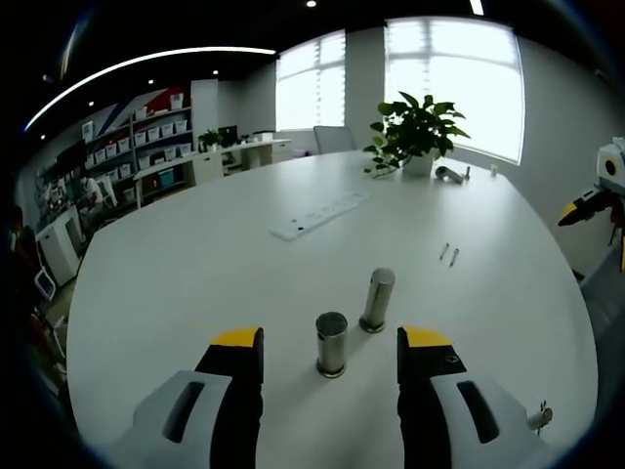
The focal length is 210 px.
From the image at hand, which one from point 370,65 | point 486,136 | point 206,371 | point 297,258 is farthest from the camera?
point 370,65

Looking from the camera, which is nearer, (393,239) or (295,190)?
(393,239)

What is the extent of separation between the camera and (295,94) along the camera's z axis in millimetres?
3059

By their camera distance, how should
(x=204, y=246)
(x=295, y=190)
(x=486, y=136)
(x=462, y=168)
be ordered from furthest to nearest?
(x=486, y=136), (x=462, y=168), (x=295, y=190), (x=204, y=246)

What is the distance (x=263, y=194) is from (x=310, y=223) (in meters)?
0.226

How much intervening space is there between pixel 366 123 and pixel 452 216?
98.78 inches

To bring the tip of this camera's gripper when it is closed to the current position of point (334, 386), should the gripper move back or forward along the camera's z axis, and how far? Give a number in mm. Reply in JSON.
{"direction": "forward", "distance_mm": 19}

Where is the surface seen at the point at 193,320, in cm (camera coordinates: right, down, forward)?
(-14.7, 9.1, 18.0)

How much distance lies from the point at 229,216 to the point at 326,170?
480 mm

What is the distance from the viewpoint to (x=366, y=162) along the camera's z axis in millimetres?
970

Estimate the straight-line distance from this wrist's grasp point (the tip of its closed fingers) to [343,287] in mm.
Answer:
123

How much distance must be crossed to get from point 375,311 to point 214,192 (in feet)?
1.987

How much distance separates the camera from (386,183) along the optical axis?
2.097 feet

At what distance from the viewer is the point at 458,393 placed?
0.148 ft

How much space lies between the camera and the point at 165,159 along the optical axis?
123.27 inches

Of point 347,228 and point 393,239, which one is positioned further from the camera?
point 347,228

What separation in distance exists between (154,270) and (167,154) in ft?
15.011

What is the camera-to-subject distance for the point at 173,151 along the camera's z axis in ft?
10.435

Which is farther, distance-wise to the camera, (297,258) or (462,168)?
(462,168)

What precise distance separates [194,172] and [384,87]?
257.9 centimetres

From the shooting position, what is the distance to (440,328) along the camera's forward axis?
17.7 centimetres

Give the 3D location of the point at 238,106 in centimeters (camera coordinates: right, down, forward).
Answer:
(-224.8, -336.8, 411.1)

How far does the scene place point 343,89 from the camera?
8.149 ft

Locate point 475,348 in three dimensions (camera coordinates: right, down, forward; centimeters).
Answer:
(15.0, 11.1, 14.7)

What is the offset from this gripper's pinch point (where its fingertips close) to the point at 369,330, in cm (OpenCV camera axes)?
(3.7, 2.9, 6.5)

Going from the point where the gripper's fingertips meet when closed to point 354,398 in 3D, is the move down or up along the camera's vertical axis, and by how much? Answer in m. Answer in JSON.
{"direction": "down", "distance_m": 0.066}

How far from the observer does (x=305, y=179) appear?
66.0 cm
